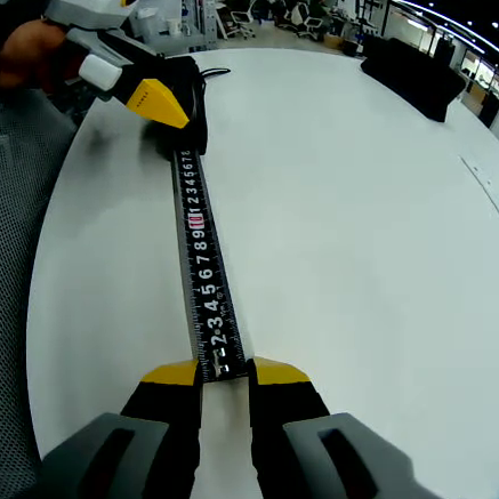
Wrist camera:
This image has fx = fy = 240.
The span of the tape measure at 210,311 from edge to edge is 2.5cm.
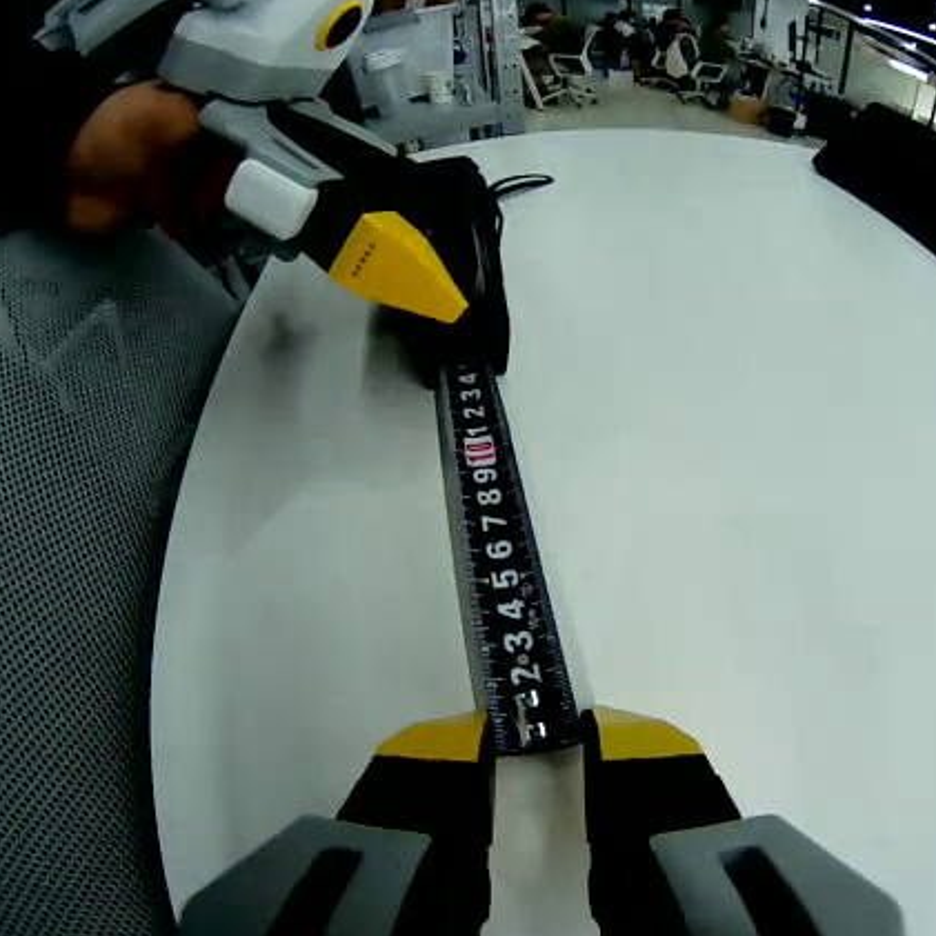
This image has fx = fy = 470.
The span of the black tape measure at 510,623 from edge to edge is 2.4cm.
